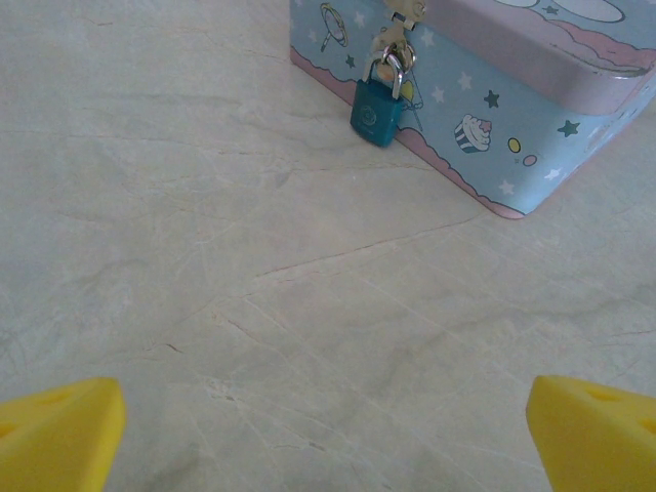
Prompt: If the goal is to get the pale blue cartoon tin seen at (x=518, y=89) nearer the photo's vertical midline, should I tap its left or right side?
Response: right

Prompt: Because of the pale blue cartoon tin seen at (x=518, y=89), which side of the frame is the risky lane, left or right?
Response: right

